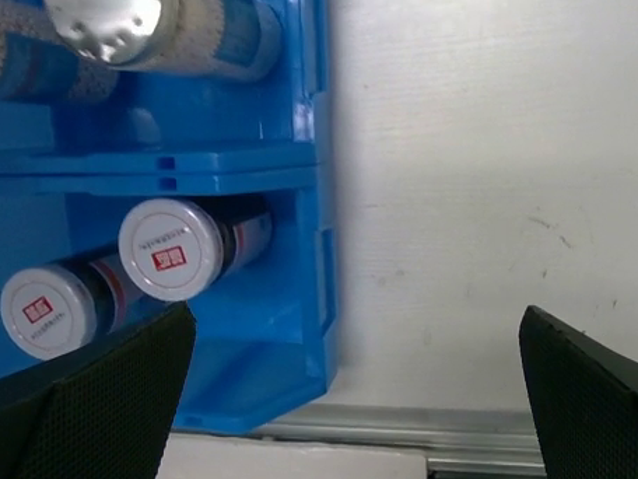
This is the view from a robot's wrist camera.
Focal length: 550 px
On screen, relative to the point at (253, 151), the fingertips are lower.
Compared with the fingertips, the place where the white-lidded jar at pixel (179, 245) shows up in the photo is higher.
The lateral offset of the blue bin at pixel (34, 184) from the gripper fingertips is 189 mm to the left.
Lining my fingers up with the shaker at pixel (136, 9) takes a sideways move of 97 mm to the left.
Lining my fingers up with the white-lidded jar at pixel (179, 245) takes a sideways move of 108 mm to the left.
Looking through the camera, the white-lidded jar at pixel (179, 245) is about 312 mm away.
